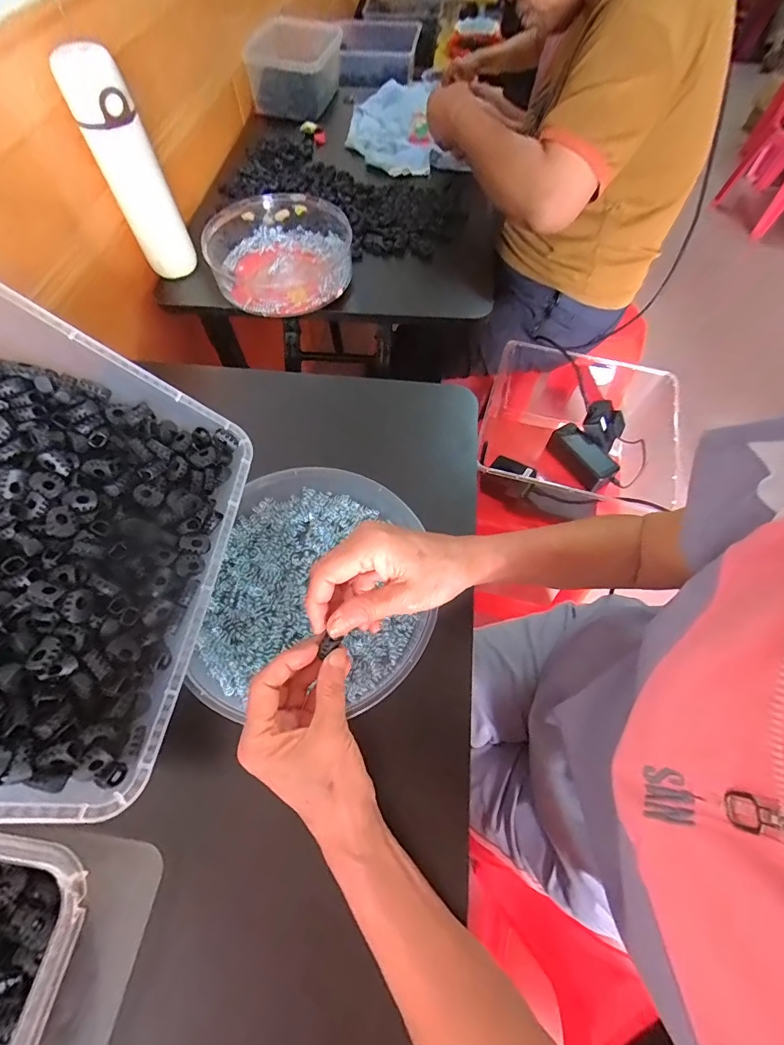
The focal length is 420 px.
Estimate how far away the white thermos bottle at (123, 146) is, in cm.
52.7
